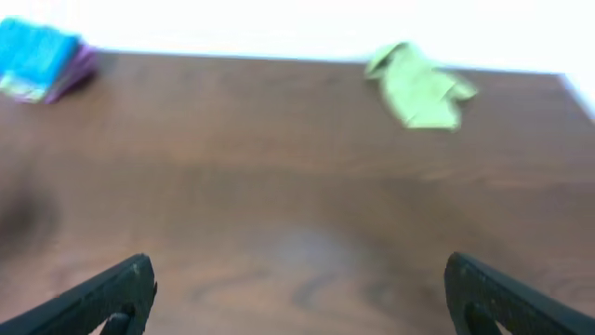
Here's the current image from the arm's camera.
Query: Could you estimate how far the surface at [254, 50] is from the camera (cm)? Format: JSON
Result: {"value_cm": 74.8}
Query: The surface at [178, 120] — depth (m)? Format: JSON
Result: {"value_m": 0.604}
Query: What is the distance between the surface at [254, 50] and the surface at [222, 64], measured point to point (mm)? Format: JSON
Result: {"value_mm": 87}
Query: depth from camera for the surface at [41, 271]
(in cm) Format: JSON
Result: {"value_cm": 41.6}
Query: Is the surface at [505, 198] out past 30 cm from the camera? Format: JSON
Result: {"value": true}
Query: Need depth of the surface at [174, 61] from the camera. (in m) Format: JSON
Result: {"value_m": 0.732}
